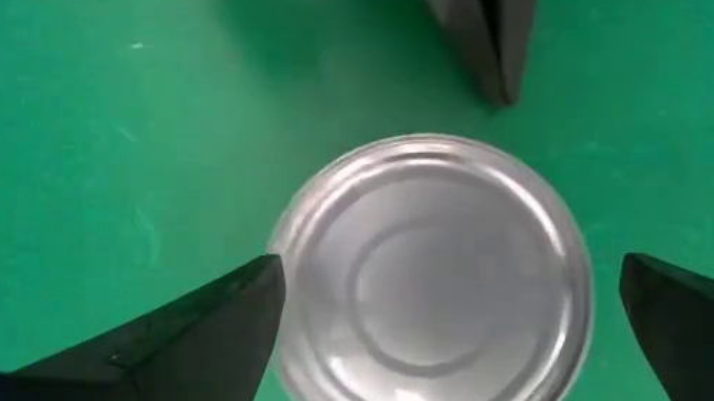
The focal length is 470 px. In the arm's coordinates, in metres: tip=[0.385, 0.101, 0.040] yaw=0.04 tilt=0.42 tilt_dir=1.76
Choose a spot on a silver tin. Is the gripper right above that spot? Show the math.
Silver tin: pixel (436, 333)
Where the gripper would land: (450, 264)
Gap right in the image ≈ -0.004 m
Gap up in the image ≈ -0.019 m
Image right, in the arm's axes = (cos(yaw), sin(yaw)) = (cos(0.04), sin(0.04)) = (0.999, 0.040)
Image up, in the arm's axes = (-sin(yaw), cos(yaw)) = (-0.040, 0.999)
Move = gap right × image right + gap up × image up = -0.004 × (0.999, 0.040) + (-0.019) × (-0.040, 0.999) = (-0.003, -0.019) m
New position = tip + move = (0.385, 0.101) + (-0.003, -0.019) = (0.382, 0.082) m
Distance to move = √((-0.003)² + (-0.019)²) = 0.019 m
Lined up (within 0.02 m)? 0.019 < 0.02, so yes
